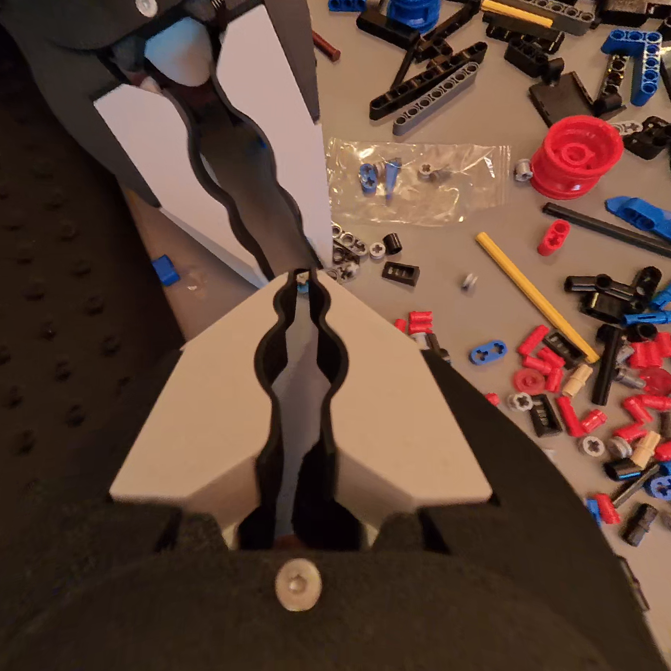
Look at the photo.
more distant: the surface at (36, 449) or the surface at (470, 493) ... surface at (36, 449)
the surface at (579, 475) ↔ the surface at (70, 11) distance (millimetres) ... 241
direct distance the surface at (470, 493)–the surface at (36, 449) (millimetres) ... 173
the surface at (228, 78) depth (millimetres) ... 129
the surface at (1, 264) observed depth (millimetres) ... 177
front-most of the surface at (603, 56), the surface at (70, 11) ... surface at (70, 11)
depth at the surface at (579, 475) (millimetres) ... 166
